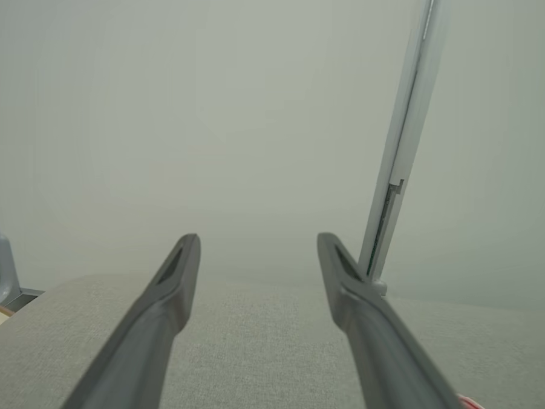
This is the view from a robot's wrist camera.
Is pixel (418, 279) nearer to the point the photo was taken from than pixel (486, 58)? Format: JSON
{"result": false}
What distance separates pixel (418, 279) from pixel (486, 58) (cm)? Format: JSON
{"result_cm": 52.8}
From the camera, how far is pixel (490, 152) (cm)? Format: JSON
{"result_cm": 67.6}
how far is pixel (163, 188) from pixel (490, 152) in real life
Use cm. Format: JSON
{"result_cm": 77.5}
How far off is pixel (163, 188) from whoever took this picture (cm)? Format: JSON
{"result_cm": 73.9}
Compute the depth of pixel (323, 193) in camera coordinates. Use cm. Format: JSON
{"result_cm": 73.2}
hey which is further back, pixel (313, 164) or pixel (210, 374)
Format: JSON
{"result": "pixel (313, 164)"}
